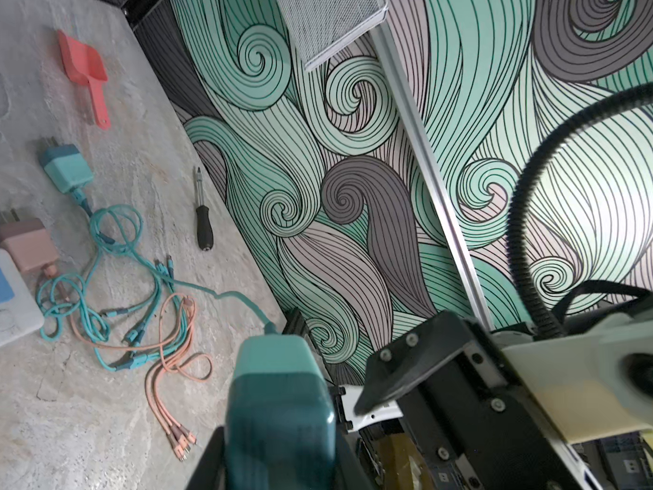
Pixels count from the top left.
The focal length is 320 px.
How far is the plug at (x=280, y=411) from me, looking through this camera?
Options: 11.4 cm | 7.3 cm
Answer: 7.3 cm
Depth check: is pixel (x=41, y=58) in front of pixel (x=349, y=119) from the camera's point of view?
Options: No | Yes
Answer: Yes
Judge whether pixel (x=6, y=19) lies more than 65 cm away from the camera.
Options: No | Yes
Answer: No
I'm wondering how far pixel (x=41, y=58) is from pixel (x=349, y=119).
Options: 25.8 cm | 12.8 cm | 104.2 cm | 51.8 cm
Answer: 51.8 cm
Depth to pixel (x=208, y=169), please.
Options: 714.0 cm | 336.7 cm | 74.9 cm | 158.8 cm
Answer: 74.9 cm
